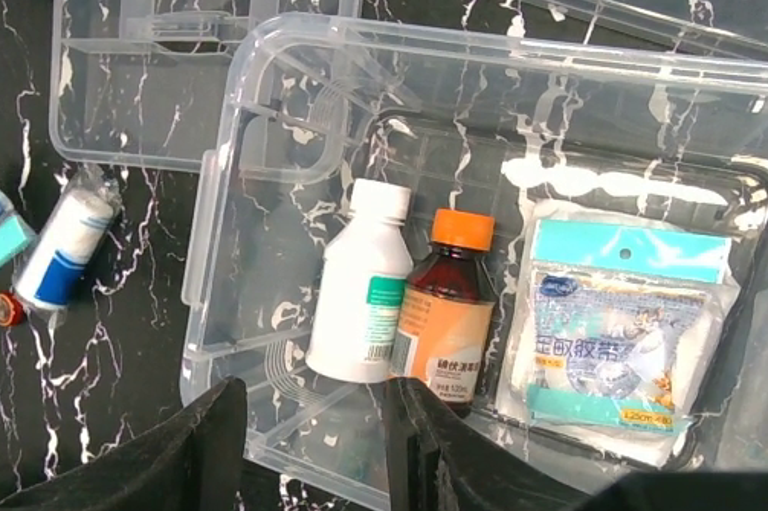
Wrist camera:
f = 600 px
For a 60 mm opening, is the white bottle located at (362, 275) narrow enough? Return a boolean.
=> True
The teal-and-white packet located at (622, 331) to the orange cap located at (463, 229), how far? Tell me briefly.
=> The distance is about 83 mm.
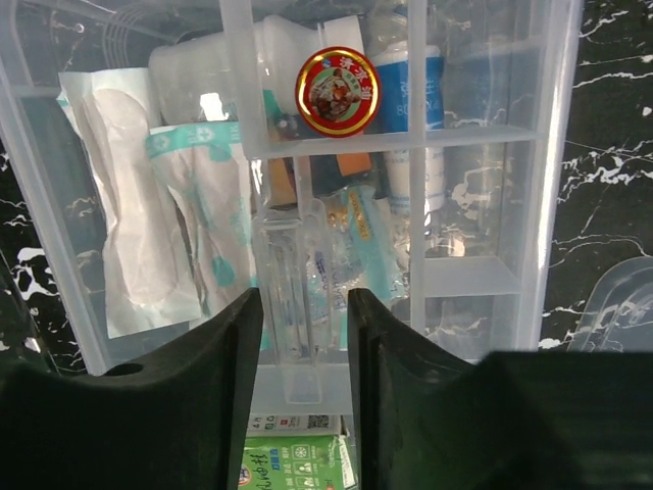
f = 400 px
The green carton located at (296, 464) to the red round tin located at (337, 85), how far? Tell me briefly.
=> The distance is about 139 mm.
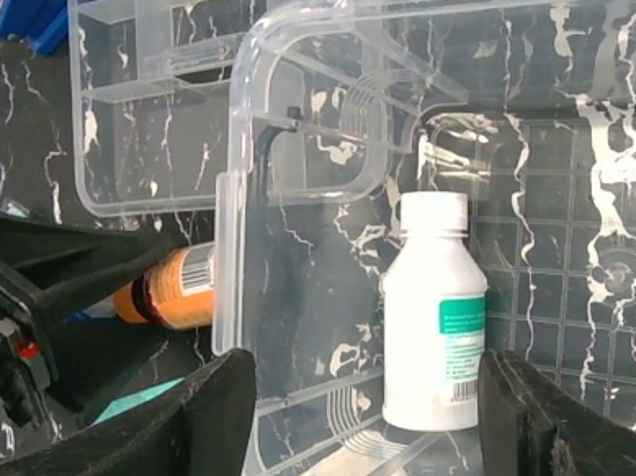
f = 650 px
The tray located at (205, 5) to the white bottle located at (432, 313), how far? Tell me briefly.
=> The distance is about 231 mm.
